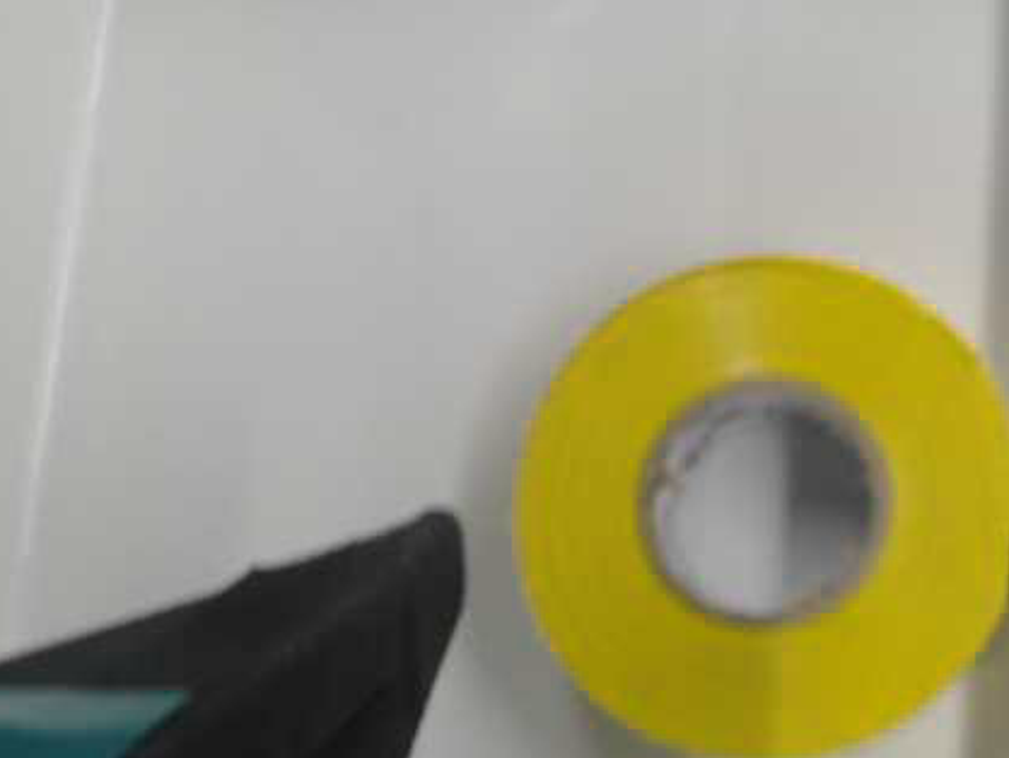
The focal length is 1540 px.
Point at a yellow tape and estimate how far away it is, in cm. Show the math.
Location: (766, 508)
Edges: (771, 259), (771, 756)
Size in the image = 756 − 259 = 497 px
Physical size ≈ 7.1 cm
Distance = focal length × physical size ÷ size in the image = 1540 × 7.1 ÷ 497 = 22.0 cm
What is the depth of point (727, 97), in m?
0.255
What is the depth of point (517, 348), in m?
0.252
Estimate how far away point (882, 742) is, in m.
0.232
